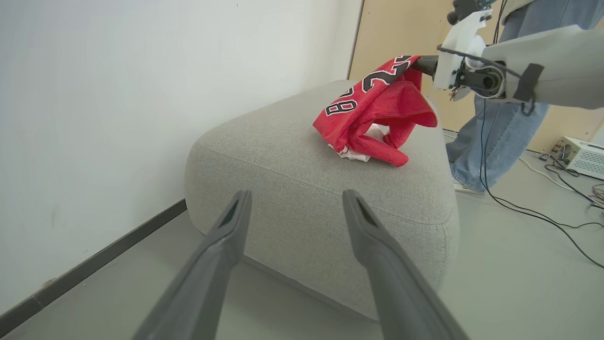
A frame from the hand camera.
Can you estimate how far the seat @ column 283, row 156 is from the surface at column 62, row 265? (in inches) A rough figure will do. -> 23 inches
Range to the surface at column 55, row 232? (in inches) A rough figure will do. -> 19 inches
